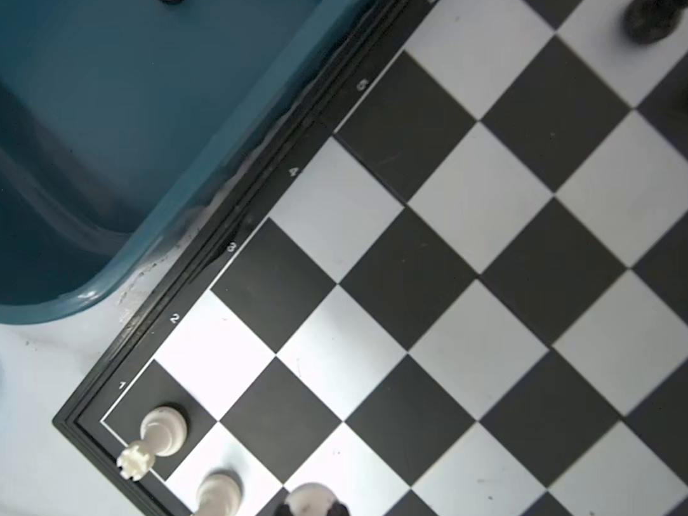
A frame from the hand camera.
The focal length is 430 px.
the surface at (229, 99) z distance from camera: 17.2 cm
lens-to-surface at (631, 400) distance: 16.1 cm
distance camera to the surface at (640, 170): 15.7 cm
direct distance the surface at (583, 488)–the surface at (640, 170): 10.9 cm
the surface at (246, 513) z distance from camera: 16.5 cm
